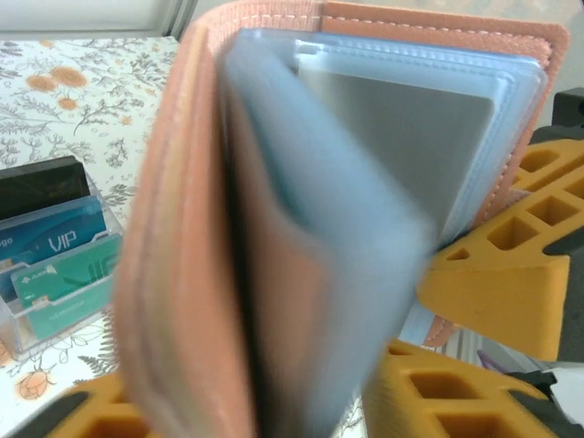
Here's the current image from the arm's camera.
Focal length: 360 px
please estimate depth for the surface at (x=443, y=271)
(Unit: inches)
Around 4.0 in.
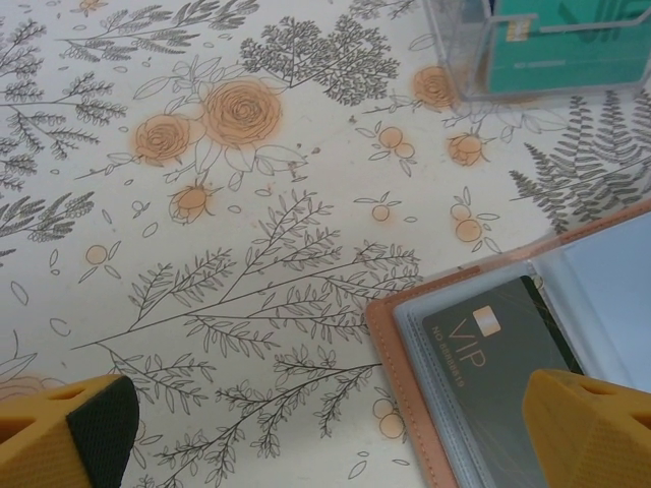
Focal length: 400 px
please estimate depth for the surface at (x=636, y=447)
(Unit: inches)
Around 2.4 in.
